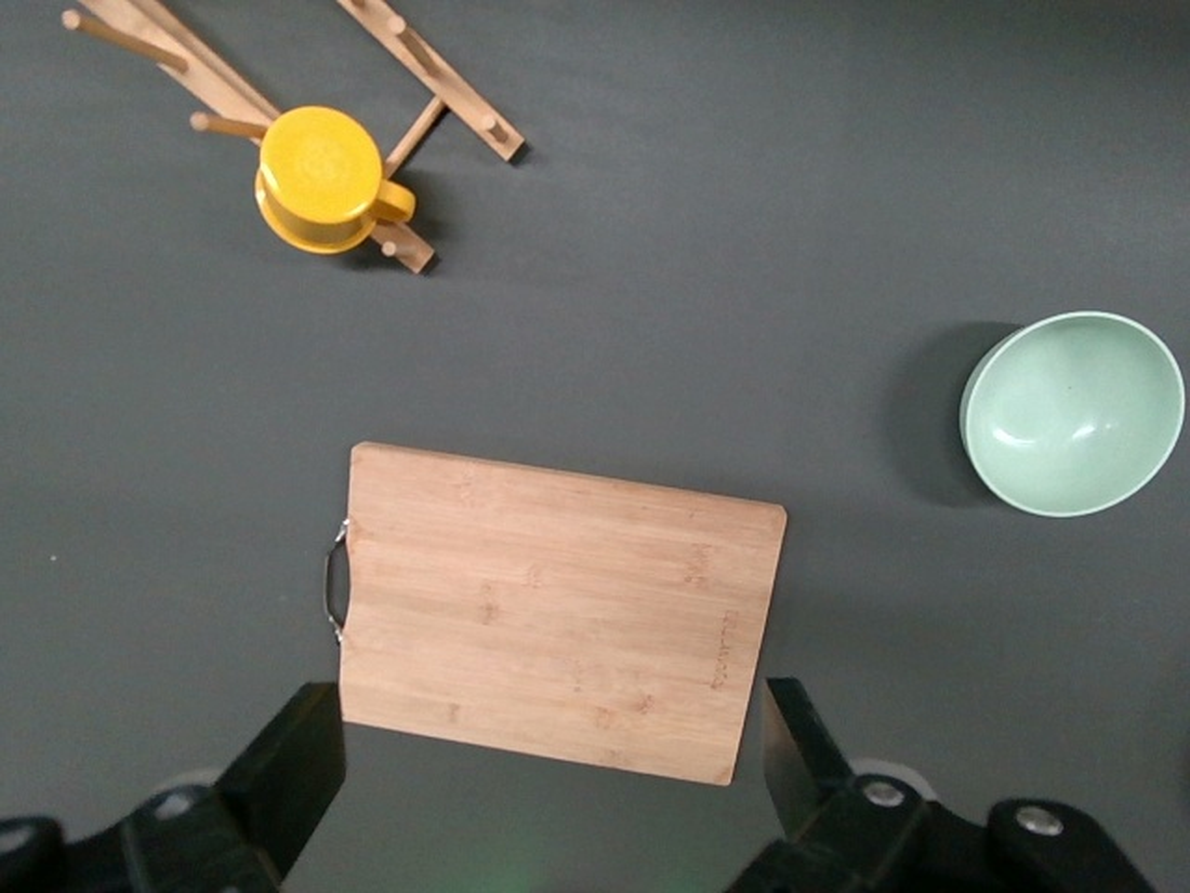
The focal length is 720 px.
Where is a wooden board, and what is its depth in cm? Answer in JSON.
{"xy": [540, 613], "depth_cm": 56.4}
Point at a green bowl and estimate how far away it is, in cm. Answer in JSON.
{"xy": [1071, 410], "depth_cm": 50.3}
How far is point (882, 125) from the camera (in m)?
0.48
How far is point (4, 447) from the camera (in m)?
0.58
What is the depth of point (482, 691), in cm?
58.3
